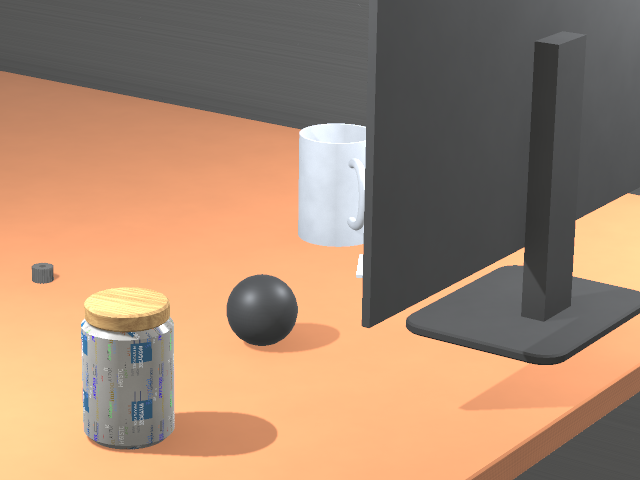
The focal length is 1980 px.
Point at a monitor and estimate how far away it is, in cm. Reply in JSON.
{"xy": [497, 167], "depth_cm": 181.4}
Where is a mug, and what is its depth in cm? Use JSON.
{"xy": [332, 184], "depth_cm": 211.2}
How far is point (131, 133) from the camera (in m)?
2.563
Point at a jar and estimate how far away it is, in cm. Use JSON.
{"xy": [128, 368], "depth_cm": 159.6}
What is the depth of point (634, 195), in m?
2.333
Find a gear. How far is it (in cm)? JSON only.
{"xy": [42, 273], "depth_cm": 200.4}
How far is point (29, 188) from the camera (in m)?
2.322
